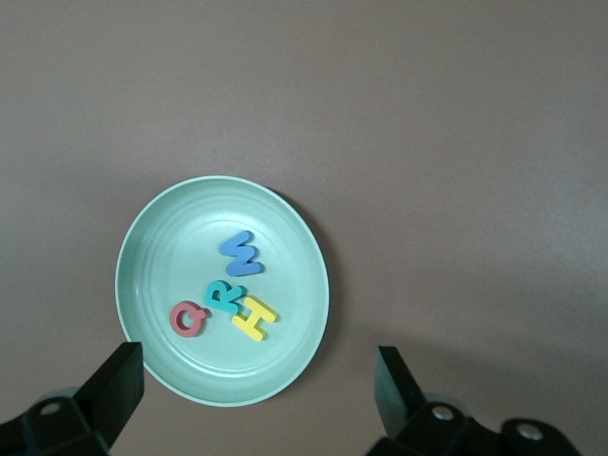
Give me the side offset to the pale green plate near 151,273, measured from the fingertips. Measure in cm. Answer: 11.8 cm to the left
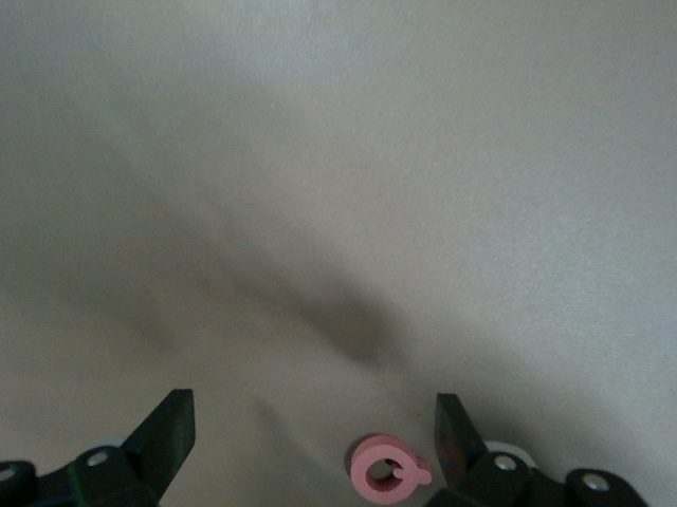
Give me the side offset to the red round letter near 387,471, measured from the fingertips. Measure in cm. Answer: 3.3 cm to the right
